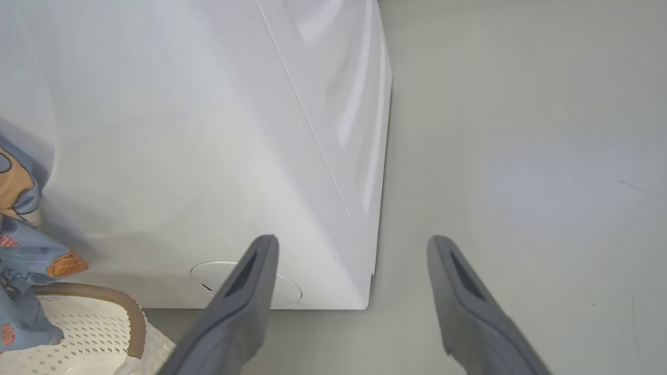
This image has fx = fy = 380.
The washing machine @ (156, 102) appears at a camera distance of 18.6 cm.
The Euclidean distance from the point at (333, 230) to the point at (592, 121) measures 37.1 cm.
The camera sees the point at (592, 121) at a depth of 44.4 cm.
In this image, the depth of the point at (14, 14) is roughly 15.7 cm.
